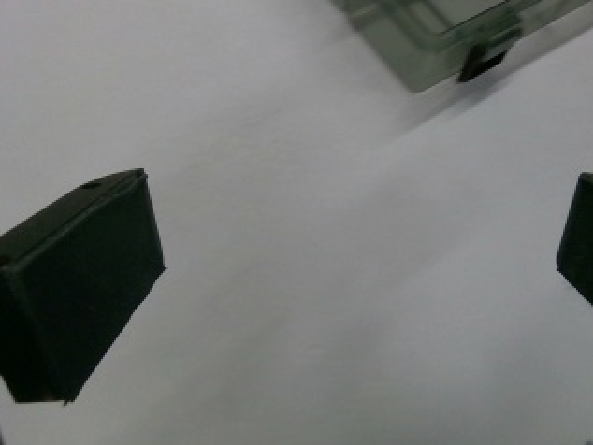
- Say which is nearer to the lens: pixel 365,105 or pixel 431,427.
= pixel 431,427
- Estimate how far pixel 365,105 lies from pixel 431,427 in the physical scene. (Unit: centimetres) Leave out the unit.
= 14.6
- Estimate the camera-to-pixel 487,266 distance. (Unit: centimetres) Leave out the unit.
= 16.8
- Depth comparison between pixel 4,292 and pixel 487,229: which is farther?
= pixel 487,229
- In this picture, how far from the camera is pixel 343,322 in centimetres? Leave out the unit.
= 16.3
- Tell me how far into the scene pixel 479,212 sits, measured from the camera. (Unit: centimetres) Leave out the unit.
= 17.7
